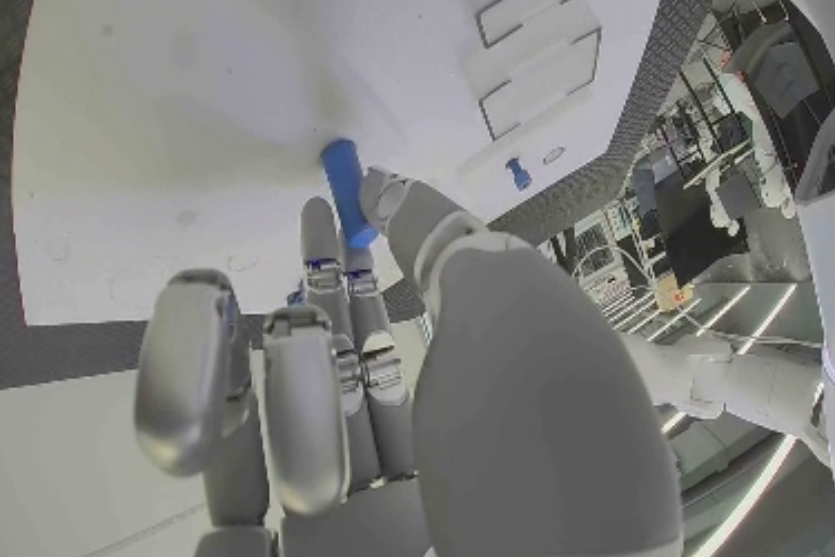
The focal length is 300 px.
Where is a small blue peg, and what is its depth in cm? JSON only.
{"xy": [346, 192], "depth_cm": 12.2}
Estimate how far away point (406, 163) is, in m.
0.181
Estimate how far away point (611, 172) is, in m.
0.415
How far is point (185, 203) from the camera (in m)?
0.116
